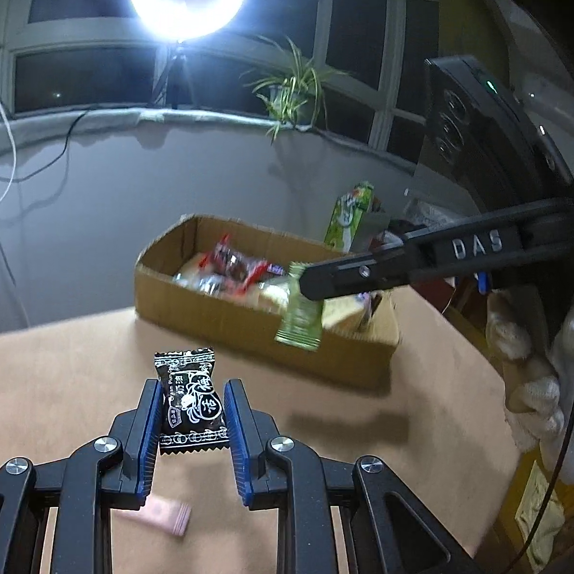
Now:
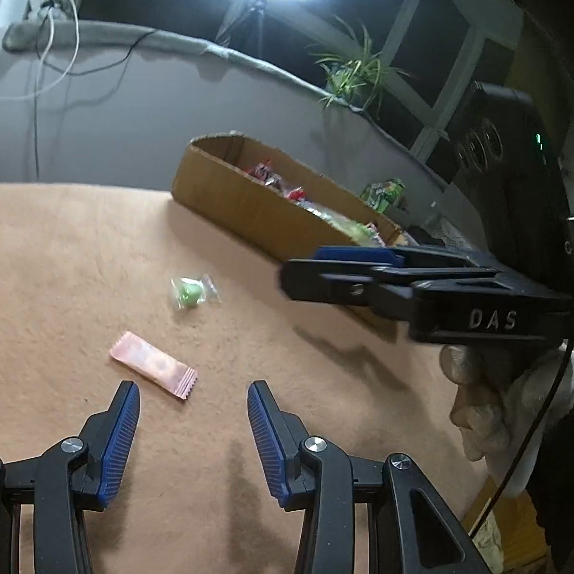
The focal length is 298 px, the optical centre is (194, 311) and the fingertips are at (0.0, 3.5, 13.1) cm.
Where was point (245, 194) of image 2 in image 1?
[203, 308]
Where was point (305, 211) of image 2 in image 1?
[267, 306]
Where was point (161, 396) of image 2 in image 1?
[161, 538]
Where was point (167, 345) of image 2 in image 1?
[160, 488]
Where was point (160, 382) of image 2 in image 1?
[158, 525]
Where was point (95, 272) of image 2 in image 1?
[82, 429]
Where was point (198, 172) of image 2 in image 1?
[153, 291]
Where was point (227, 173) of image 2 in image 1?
[180, 291]
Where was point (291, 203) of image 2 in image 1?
[251, 301]
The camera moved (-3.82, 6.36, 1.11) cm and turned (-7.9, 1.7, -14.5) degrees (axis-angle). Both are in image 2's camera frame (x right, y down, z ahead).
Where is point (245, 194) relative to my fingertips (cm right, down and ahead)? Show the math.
Same point in image 1: (203, 308)
Lens distortion: too large to triangulate
Depth ≈ 24.1 cm
Right of the camera ≈ 4.4 cm
Down from the camera ≈ -10.2 cm
From the fingertips = (right, down, depth) − fingertips = (4.4, -10.2, 24.1) − (0.0, 3.5, 13.1) = (4.4, -13.7, 11.0) cm
If I closed now, would that point be between the fingertips? no
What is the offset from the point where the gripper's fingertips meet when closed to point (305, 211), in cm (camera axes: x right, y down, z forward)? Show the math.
Same point in image 1: (267, 306)
Lens distortion: too large to triangulate
Depth ≈ 22.0 cm
Right of the camera ≈ 9.1 cm
Down from the camera ≈ -8.1 cm
From the fingertips = (right, down, depth) − fingertips = (9.1, -8.1, 22.0) − (0.0, 3.5, 13.1) = (9.1, -11.6, 8.9) cm
If I closed now, would that point be between the fingertips? no
